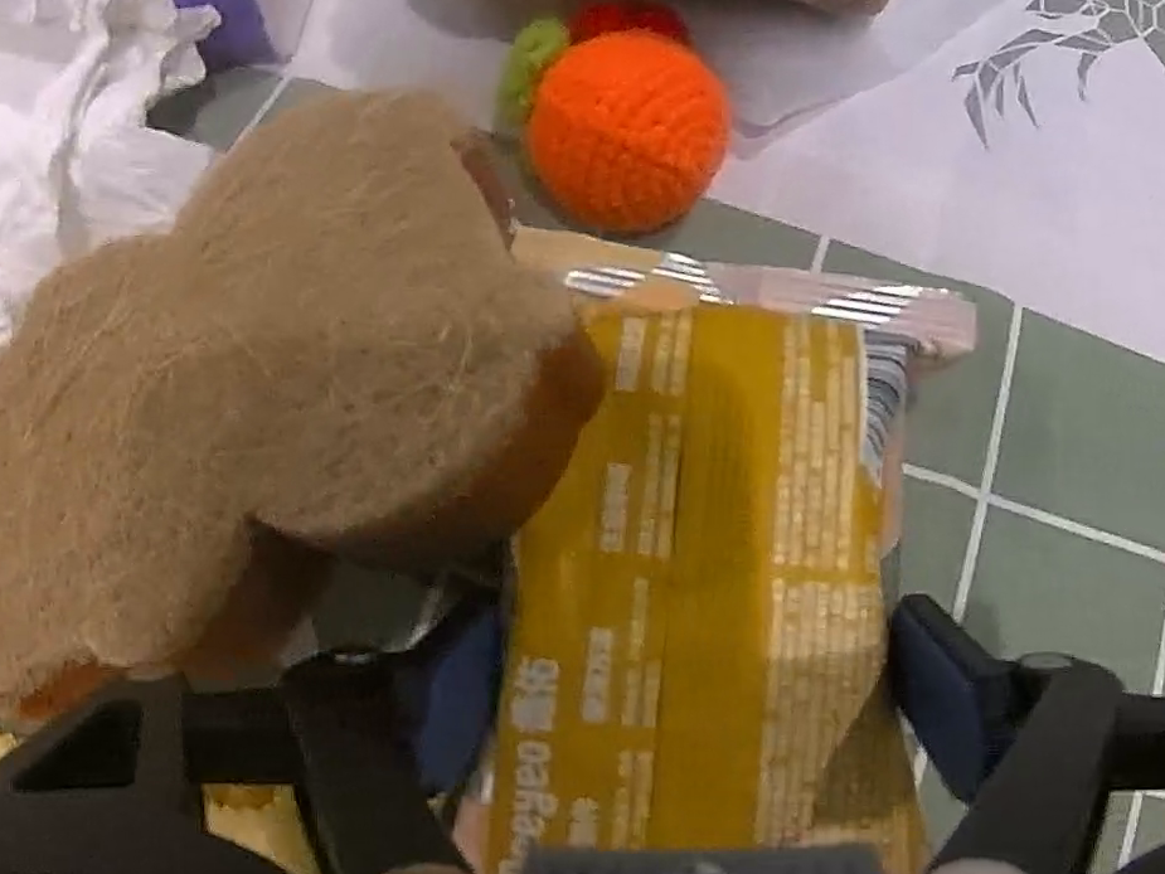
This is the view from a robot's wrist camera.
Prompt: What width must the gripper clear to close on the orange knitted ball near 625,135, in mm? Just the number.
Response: 39

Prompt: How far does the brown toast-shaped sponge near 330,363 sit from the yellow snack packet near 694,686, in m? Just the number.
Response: 0.068

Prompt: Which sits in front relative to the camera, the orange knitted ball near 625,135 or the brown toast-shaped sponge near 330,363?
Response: brown toast-shaped sponge

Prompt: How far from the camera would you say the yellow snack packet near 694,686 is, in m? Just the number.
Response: 0.126

